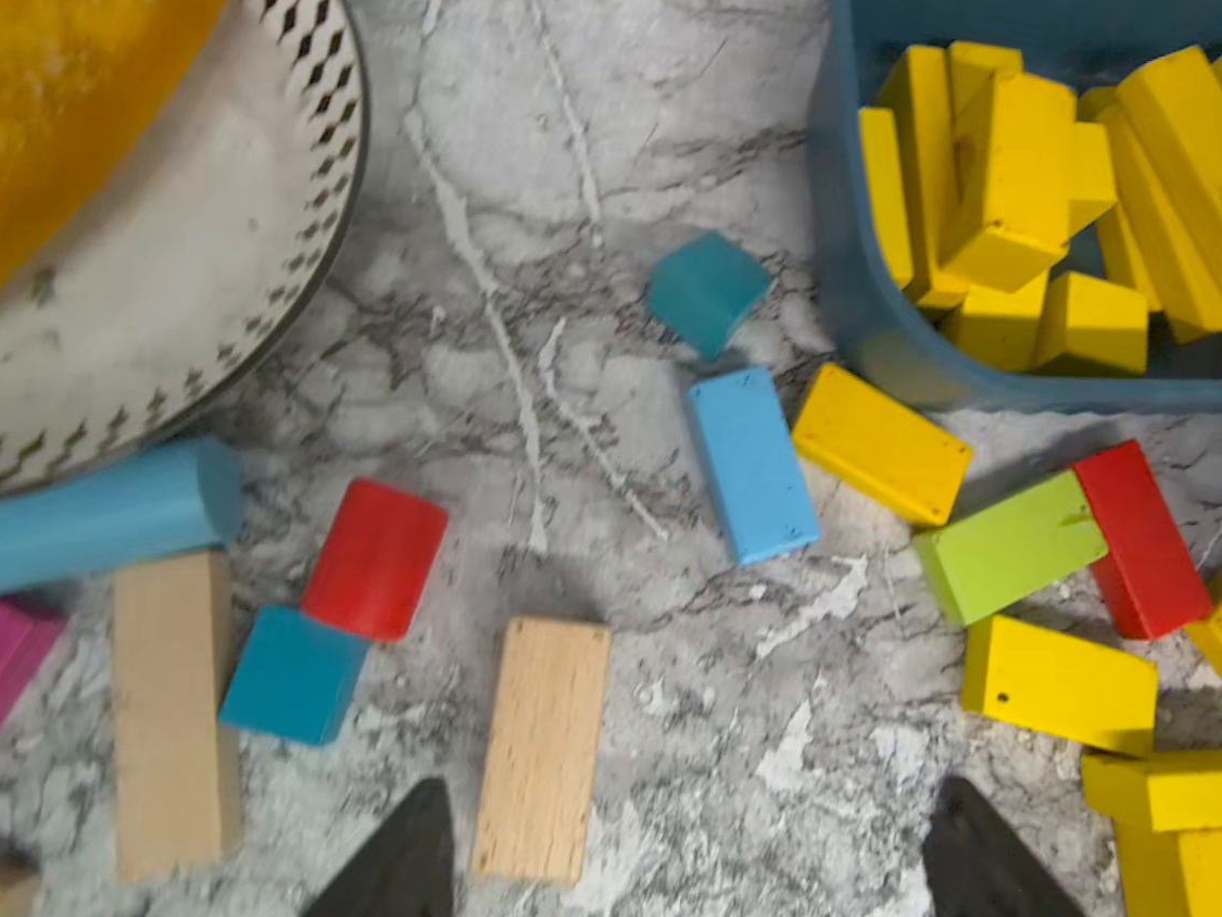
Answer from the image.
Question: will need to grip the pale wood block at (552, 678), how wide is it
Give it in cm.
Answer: About 2.7 cm.

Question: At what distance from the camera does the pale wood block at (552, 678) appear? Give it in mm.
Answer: 194 mm or so.

